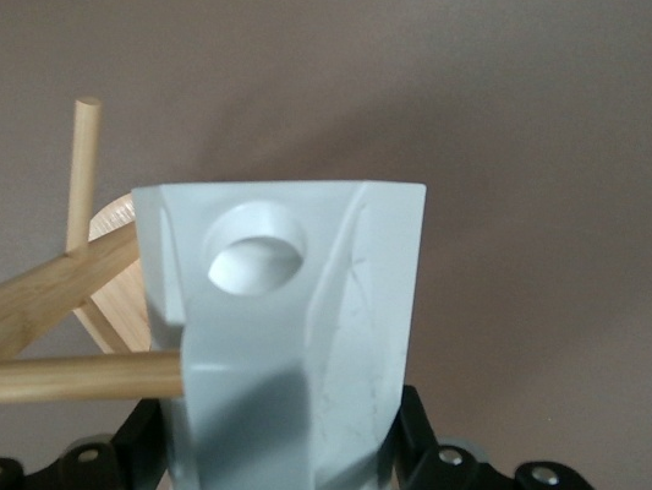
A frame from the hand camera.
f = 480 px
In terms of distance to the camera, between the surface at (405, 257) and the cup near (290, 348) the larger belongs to the surface at (405, 257).
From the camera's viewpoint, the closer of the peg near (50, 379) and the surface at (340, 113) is the peg near (50, 379).
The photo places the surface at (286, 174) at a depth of 36.7 centimetres.
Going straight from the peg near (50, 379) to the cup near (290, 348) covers 5.3 centimetres.
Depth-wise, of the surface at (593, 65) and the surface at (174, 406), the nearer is the surface at (174, 406).
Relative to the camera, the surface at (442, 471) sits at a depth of 10.7 centimetres.
